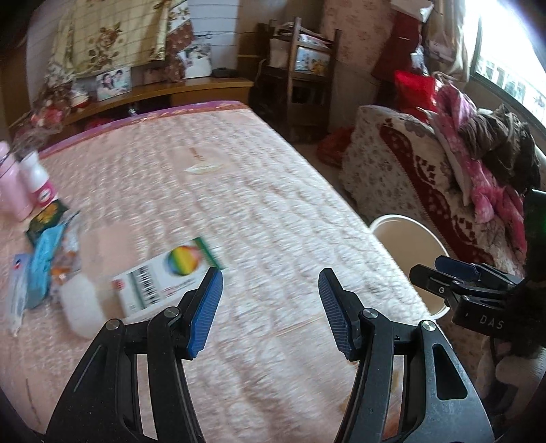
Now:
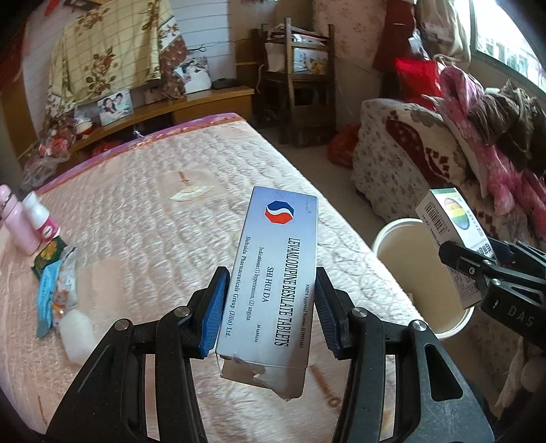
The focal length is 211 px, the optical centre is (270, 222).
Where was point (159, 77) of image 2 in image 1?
[162, 58]
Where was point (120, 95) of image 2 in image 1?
[120, 72]
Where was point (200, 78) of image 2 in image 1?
[201, 65]
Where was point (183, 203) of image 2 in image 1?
[197, 176]
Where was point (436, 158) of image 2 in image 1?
[424, 166]
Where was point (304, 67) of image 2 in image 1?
[305, 67]
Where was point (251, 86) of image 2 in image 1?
[250, 78]
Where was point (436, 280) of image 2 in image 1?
hidden
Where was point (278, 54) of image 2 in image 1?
[281, 51]
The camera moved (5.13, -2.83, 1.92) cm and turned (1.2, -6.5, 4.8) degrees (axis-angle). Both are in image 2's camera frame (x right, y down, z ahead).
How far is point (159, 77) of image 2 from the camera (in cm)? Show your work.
In image 1: (162, 58)
Lens distortion: too large to triangulate
Depth by eye ≈ 91.5 cm
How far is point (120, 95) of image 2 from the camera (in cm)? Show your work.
In image 1: (120, 72)
Lens distortion: too large to triangulate
Depth by eye ≈ 95.2 cm
